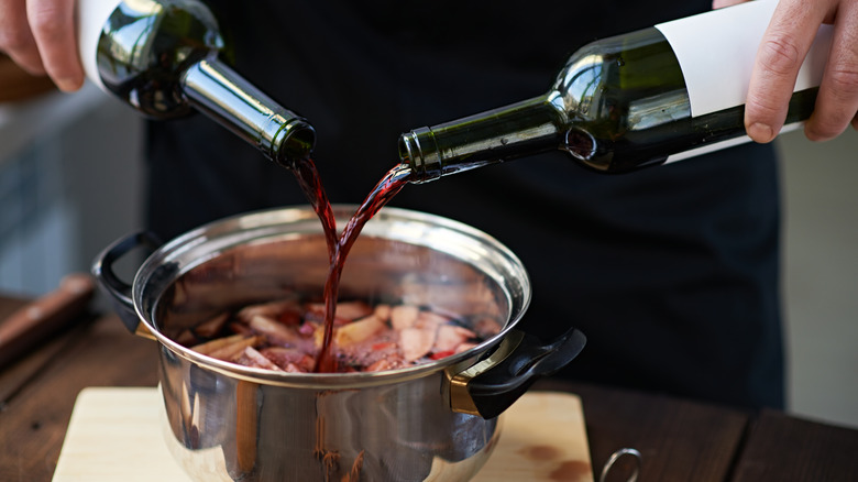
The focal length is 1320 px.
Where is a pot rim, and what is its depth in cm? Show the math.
Position in the image: (273, 227)
Endpoints: (134, 280), (527, 299)
Size in pixels = sqrt((527 - 134)^2 + (299 - 280)^2) = 393 px
Real size: about 23.0 cm
Distance = focal length * real size / size in pixels = 1320 * 23.0 / 393 = 77.3 cm
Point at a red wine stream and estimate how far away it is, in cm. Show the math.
Position in the image: (342, 239)
Endpoints: (318, 371), (395, 166)
Size in pixels = sqrt((395 - 318)^2 + (371 - 166)^2) = 219 px
Real size: about 12.4 cm
Distance = focal length * real size / size in pixels = 1320 * 12.4 / 219 = 74.7 cm
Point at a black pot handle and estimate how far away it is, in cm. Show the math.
Position in the image: (520, 370)
Endpoints: (454, 408), (580, 331)
Size in pixels = sqrt((580 - 454)^2 + (408 - 331)^2) = 148 px
Real size: about 7.6 cm
Distance = focal length * real size / size in pixels = 1320 * 7.6 / 148 = 67.8 cm
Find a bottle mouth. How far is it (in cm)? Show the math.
Position in the image: (420, 155)
Endpoints: (413, 130), (429, 181)
Size in pixels = sqrt((429 - 413)^2 + (181 - 130)^2) = 53 px
Real size: about 2.8 cm
Distance = focal length * real size / size in pixels = 1320 * 2.8 / 53 = 69.7 cm
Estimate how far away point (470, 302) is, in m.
0.81
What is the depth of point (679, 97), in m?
0.70
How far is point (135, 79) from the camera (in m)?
0.80
